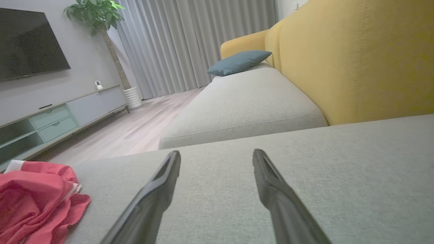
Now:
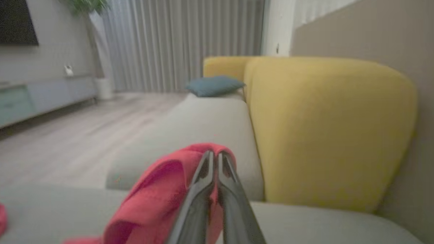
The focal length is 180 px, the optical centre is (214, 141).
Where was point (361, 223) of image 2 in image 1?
out of view
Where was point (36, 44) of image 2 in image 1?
[68, 67]
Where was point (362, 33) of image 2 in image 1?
out of view
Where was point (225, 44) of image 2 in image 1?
[238, 28]
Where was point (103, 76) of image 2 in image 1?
[129, 85]
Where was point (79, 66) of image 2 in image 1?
[107, 80]
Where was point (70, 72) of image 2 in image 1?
[100, 87]
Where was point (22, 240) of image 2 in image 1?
[91, 189]
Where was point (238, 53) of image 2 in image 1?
[253, 32]
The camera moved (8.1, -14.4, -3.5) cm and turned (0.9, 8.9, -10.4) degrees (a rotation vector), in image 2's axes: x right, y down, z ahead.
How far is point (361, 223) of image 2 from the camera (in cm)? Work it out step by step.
In image 1: out of view, so can't triangulate
Depth ≈ 38.1 cm
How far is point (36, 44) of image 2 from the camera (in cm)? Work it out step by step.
In image 1: (68, 67)
Lens distortion: too large to triangulate
Depth ≈ 211.8 cm
